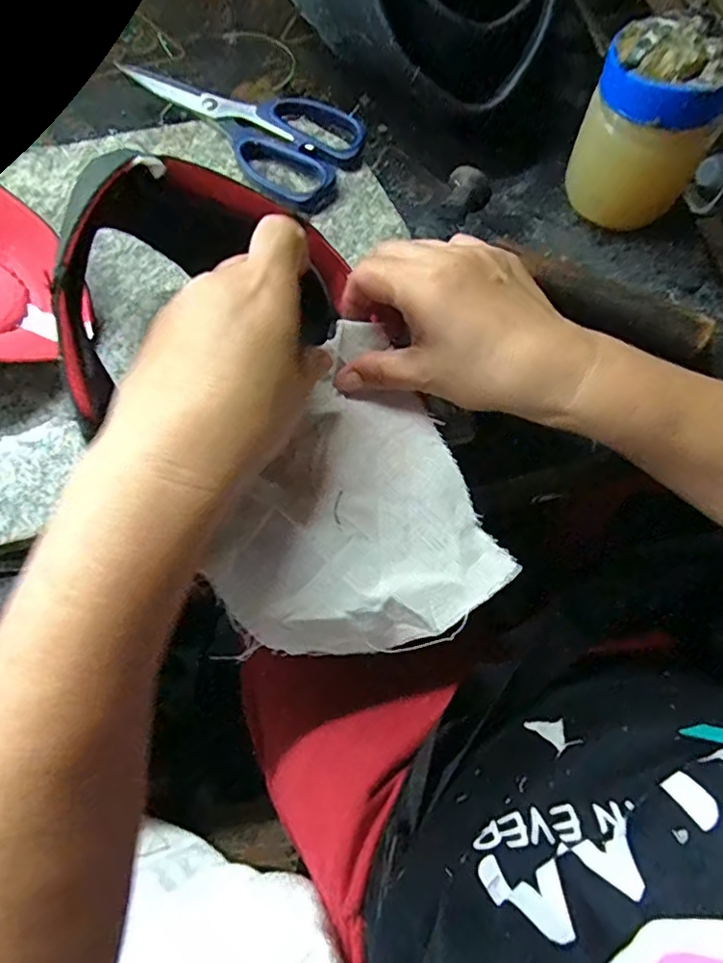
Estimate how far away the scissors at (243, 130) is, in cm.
38.4
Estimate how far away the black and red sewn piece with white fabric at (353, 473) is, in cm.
26.7
